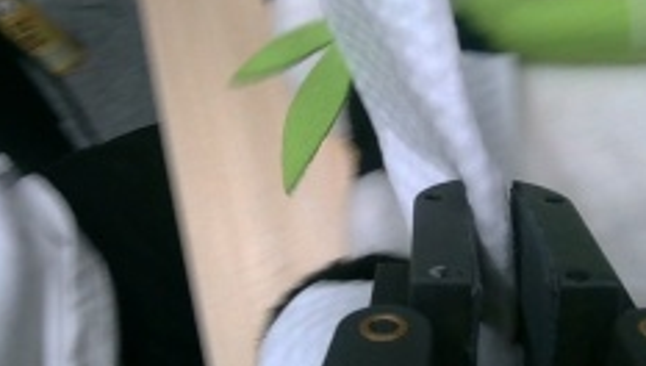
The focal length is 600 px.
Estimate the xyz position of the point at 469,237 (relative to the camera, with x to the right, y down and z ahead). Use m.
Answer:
(0.021, 0.008, 0.084)

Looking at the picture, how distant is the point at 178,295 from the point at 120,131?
88.0 cm

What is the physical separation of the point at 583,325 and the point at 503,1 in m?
0.075

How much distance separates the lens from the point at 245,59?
29.0 cm

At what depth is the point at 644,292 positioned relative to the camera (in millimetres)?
106

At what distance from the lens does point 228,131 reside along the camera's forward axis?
27.5 cm

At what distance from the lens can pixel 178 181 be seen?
0.888ft

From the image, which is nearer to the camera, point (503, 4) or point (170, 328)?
point (503, 4)

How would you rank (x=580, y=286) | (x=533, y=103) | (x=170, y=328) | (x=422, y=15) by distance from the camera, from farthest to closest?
(x=170, y=328), (x=533, y=103), (x=422, y=15), (x=580, y=286)

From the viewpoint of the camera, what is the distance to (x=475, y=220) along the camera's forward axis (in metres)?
0.099

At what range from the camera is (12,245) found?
1.070 feet

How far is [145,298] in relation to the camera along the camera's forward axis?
358 millimetres

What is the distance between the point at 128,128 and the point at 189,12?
2.976 feet

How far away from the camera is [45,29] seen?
1.191m

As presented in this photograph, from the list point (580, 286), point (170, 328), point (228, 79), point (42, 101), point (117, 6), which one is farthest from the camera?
point (117, 6)

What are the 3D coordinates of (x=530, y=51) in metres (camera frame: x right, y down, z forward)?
(0.045, -0.028, 0.124)

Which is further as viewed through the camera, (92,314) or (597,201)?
(92,314)

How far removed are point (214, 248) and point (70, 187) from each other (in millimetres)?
190

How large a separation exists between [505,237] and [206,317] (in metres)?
0.166

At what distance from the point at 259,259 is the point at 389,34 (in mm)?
158

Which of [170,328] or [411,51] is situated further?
[170,328]

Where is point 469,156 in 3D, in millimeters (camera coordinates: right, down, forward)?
(24, -4, 97)

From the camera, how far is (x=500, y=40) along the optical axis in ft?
0.398
